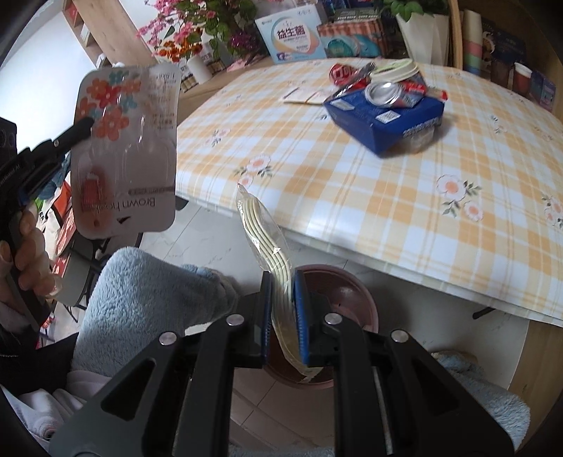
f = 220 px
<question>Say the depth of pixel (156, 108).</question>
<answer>About 151mm from the camera.</answer>
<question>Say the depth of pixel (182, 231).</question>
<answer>About 1076mm from the camera.</answer>
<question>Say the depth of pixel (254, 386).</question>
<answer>About 578mm from the camera.</answer>
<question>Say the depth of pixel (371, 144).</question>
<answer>About 242mm from the camera.</answer>
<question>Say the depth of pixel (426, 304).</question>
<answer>About 529mm from the camera.</answer>
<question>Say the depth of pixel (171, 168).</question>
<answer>About 179mm from the camera.</answer>
